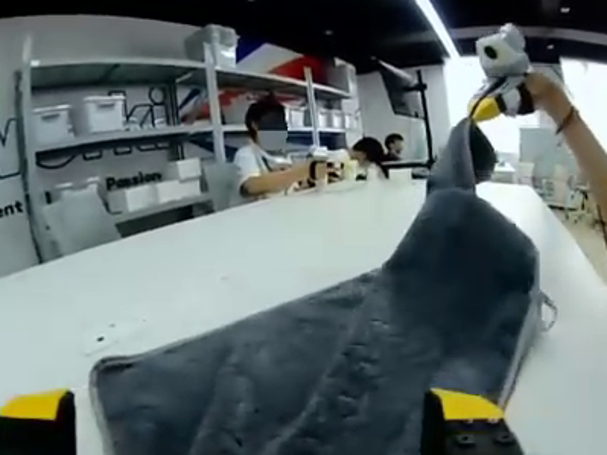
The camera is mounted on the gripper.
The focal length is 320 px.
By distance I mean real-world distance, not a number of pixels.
spatial distance the point at (x=57, y=175) to the point at (x=143, y=55) ... 1.4 meters
the point at (x=143, y=55) depth value ... 2.4 meters
depth offset the point at (x=186, y=64) relative to the point at (x=28, y=102) ... 0.9 meters
the point at (x=57, y=175) distance to camera ... 1.8 meters
Euclidean the point at (x=260, y=70)–the point at (x=28, y=102) ... 2.9 meters
